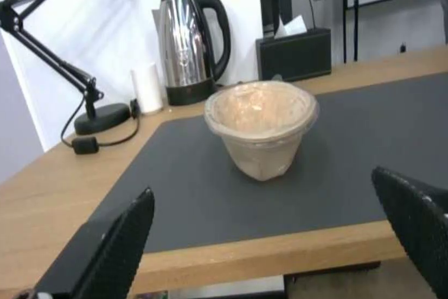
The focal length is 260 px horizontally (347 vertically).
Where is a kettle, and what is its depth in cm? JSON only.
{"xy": [191, 70], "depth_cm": 71.5}
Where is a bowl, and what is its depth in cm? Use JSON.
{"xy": [262, 119], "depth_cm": 42.0}
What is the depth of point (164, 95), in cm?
83.7
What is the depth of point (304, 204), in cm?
28.4
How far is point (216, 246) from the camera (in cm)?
25.2
